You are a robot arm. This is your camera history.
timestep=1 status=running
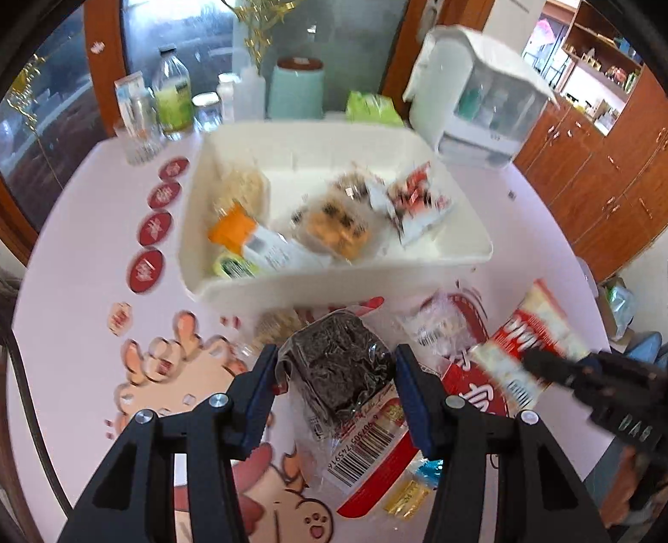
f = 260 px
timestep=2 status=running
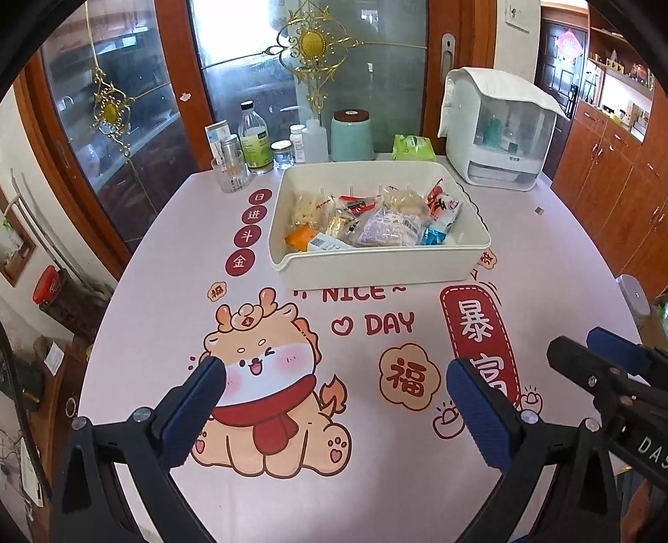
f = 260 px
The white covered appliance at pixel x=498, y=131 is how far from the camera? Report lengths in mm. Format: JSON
{"result_mm": 478}
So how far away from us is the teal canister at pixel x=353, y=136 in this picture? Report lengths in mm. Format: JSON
{"result_mm": 575}
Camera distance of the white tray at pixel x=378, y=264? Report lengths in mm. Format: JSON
{"result_mm": 350}
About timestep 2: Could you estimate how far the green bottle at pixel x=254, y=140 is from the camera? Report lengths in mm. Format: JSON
{"result_mm": 575}
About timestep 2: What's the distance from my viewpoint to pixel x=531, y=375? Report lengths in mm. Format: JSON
{"result_mm": 278}
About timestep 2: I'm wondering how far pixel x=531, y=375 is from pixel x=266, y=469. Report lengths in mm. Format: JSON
{"result_mm": 375}
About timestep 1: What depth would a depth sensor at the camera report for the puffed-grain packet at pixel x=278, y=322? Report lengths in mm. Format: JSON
{"result_mm": 237}
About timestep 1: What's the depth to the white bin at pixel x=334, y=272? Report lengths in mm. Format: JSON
{"result_mm": 209}
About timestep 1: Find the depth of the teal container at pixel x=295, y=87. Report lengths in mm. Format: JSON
{"result_mm": 394}
